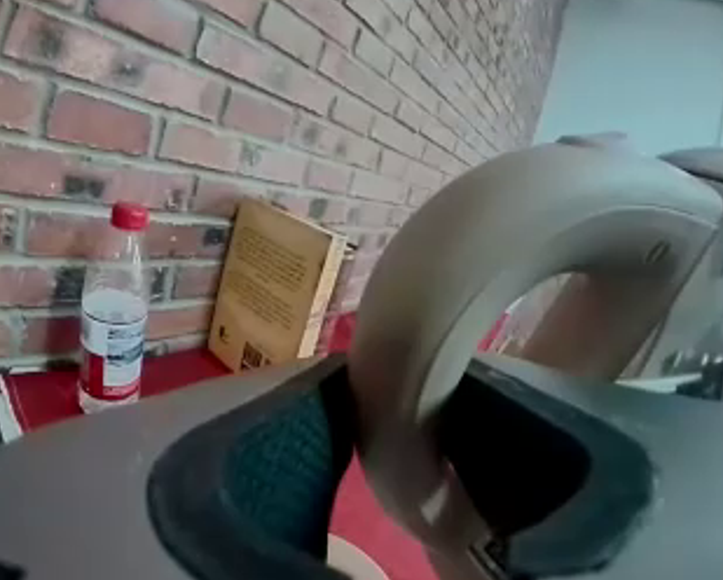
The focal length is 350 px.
Determine whether the surface at (x=663, y=197) is positioned farther from the camera than the surface at (x=518, y=111).
A: Yes
B: No
Answer: B
Does the surface at (x=490, y=108) fall at a range of less than 0.6 metres from the camera?
A: Yes
B: No
Answer: B
How far away does the surface at (x=148, y=242) sit from the point where this was shot?
A: 0.384 metres
B: 0.642 metres
C: 1.072 metres
Answer: A
For this image, is the surface at (x=155, y=286) less than 0.2 metres away from the camera?
A: No
B: Yes
Answer: A
whether the surface at (x=588, y=5) is farther from the viewer than the surface at (x=118, y=78)
A: No
B: Yes
Answer: B
Not the pixel distance, the real one: how far is the surface at (x=588, y=5) from the surface at (x=148, y=242)?
A: 1.259 metres
B: 4.872 metres
C: 0.640 metres
D: 2.477 metres
Answer: D
